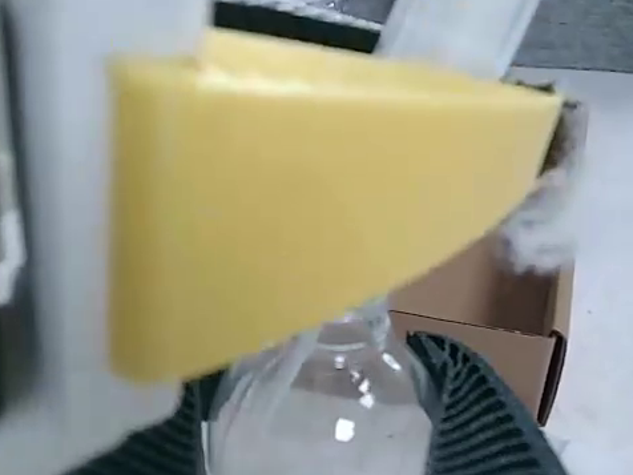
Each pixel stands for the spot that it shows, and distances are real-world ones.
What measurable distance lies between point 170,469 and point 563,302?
0.154m

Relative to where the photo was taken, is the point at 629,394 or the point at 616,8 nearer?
the point at 629,394

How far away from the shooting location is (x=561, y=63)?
1.376 feet

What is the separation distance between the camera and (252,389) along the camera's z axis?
0.112 metres

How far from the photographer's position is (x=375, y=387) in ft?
0.367

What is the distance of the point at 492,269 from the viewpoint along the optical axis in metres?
0.285

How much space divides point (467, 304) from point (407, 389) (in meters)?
0.167

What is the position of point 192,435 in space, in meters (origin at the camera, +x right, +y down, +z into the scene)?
(-0.020, 0.031, 0.096)

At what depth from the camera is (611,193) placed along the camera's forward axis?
31.7cm

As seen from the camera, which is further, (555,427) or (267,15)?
(555,427)

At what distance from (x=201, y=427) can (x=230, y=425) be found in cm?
1.2

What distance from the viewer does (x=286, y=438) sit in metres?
0.111

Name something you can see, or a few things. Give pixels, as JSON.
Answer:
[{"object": "clear bottle", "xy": [317, 461]}]

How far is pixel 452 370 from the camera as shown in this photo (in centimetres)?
11.0

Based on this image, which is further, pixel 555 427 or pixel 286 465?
pixel 555 427

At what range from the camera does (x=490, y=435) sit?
93 millimetres

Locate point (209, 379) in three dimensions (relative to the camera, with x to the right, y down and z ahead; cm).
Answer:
(-2.0, 2.6, 11.1)

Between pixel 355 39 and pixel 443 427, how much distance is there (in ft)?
0.207
